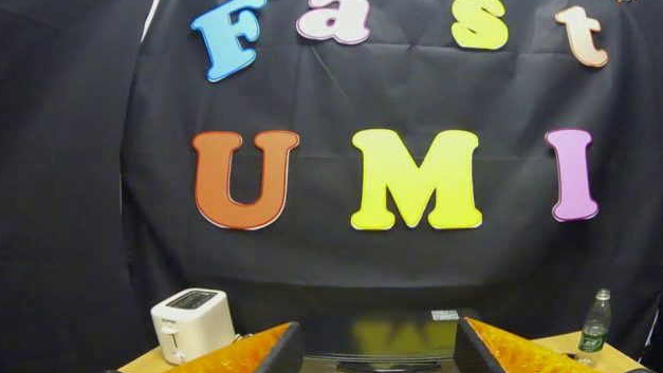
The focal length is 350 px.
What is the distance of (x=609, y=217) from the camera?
2.336 feet

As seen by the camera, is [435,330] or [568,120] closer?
[435,330]

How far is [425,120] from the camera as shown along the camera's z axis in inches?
32.91

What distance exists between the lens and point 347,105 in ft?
2.834

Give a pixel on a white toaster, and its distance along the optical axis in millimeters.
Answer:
(190, 324), 577 millimeters

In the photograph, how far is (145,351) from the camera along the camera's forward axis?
833 mm

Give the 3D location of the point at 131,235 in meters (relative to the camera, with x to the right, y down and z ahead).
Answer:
(-0.609, 0.165, 0.882)

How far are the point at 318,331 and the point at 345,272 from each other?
32.8cm

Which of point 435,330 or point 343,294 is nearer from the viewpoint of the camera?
point 435,330

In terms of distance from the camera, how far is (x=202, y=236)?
0.873 meters

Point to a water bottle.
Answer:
(594, 324)

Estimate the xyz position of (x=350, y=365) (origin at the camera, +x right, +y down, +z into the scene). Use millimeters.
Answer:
(15, 264, 384)

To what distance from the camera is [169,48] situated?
924 millimetres

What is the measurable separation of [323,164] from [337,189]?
82 millimetres

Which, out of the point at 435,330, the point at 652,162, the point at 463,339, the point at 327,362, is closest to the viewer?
the point at 463,339

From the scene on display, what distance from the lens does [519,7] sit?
803 millimetres

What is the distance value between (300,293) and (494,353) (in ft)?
2.537

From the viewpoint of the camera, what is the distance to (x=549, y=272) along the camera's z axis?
0.734 m

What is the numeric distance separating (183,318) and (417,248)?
1.847 feet
